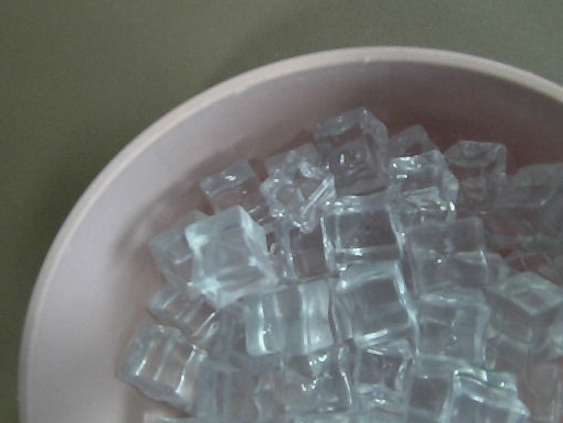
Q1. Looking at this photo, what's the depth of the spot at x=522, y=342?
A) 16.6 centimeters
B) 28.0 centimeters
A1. A) 16.6 centimeters

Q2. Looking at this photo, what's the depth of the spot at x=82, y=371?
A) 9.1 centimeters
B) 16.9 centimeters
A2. B) 16.9 centimeters

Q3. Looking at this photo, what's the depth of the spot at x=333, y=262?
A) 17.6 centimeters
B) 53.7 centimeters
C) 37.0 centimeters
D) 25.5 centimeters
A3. A) 17.6 centimeters

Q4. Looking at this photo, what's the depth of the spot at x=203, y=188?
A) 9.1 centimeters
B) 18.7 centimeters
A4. B) 18.7 centimeters

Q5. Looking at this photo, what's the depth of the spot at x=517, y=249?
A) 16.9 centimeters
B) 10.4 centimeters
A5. A) 16.9 centimeters

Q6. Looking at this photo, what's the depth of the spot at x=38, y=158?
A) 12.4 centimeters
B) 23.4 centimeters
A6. B) 23.4 centimeters

